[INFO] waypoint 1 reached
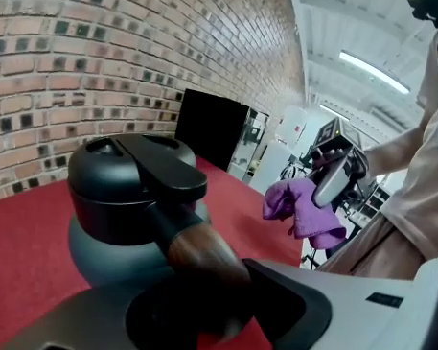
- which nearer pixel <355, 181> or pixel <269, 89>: pixel <355, 181>
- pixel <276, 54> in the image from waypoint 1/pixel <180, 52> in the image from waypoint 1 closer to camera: pixel <180, 52> in the image from waypoint 1
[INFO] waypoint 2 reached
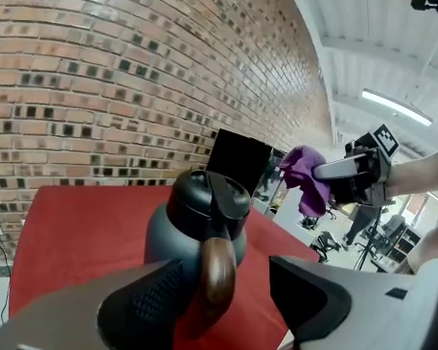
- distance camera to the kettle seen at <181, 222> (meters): 0.11
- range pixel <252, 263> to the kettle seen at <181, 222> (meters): 0.32
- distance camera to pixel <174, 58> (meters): 0.57
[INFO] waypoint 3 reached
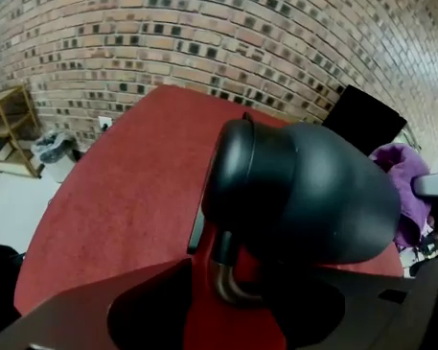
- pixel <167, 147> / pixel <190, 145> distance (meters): 0.04
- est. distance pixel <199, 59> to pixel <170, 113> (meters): 0.46
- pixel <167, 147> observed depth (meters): 0.23
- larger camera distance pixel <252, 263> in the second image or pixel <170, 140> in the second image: pixel <170, 140> in the second image
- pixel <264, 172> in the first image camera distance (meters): 1.72
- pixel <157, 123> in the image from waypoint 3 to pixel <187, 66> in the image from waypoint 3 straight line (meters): 0.51
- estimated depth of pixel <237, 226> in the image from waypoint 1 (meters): 0.37
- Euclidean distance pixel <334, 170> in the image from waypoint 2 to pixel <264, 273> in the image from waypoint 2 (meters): 0.29
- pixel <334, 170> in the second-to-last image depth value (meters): 0.20
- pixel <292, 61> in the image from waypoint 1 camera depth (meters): 1.81
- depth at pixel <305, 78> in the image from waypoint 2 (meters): 1.39
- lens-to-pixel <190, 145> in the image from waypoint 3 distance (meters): 0.25
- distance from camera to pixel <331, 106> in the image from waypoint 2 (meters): 2.59
